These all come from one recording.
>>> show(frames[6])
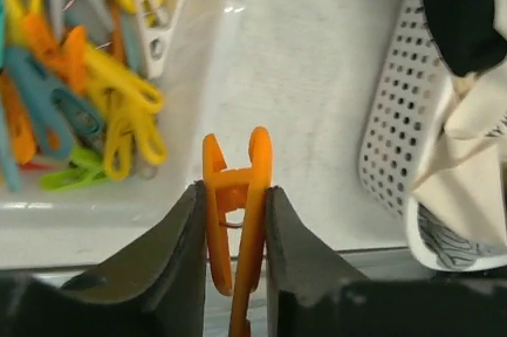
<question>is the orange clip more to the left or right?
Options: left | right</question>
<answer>left</answer>
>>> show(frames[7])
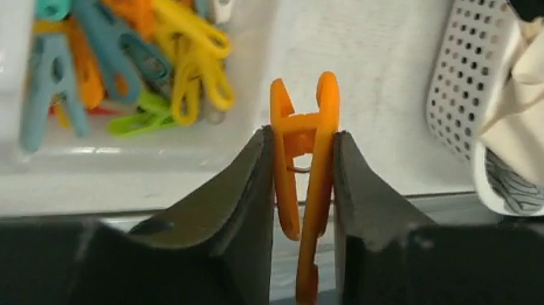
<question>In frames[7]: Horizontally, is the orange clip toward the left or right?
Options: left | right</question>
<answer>left</answer>
